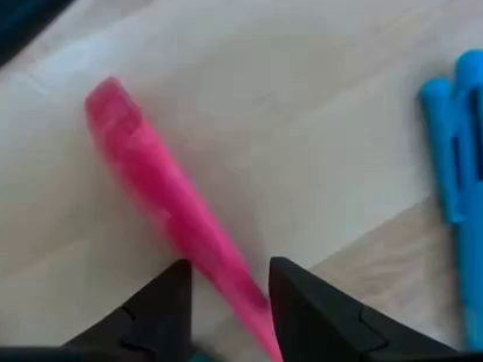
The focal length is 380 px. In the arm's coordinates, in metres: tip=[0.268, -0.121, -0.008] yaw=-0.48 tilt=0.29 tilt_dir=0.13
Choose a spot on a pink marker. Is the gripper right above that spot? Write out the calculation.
Pink marker: at (174, 213)
Going straight down, the gripper lands at: (233, 277)
Error right in the picture ≈ -0.017 m
Error up in the picture ≈ 0.019 m
Picture right, in the arm's axes = (cos(yaw), sin(yaw)) = (cos(-0.48), sin(-0.48)) = (0.887, -0.462)
Picture up, in the arm's axes = (-sin(yaw), cos(yaw)) = (0.462, 0.887)
Move = error right × picture right + error up × picture up = -0.017 × (0.887, -0.462) + 0.019 × (0.462, 0.887) = (-0.006, 0.025) m
Goal = tip + move = (0.268, -0.121) + (-0.006, 0.025) = (0.262, -0.096) m
Distance to move = √((-0.006)² + 0.025²) = 0.026 m
Lined up (within 0.02 m)? 0.026 ≥ 0.02, so no
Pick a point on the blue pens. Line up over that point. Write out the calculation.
Blue pens: at (471, 172)
Going straight down, the gripper lands at: (233, 277)
Error right in the picture ≈ 0.071 m
Error up in the picture ≈ 0.029 m
Picture right, in the arm's axes = (cos(yaw), sin(yaw)) = (cos(-0.48), sin(-0.48)) = (0.887, -0.462)
Picture up, in the arm's axes = (-sin(yaw), cos(yaw)) = (0.462, 0.887)
Move = error right × picture right + error up × picture up = 0.071 × (0.887, -0.462) + 0.029 × (0.462, 0.887) = (0.076, -0.007) m
Goal = tip + move = (0.268, -0.121) + (0.076, -0.007) = (0.344, -0.128) m
Distance to move = √(0.076² + (-0.007)²) = 0.076 m
Lined up to begin with (within 0.02 m)? 0.076 ≥ 0.02, so no
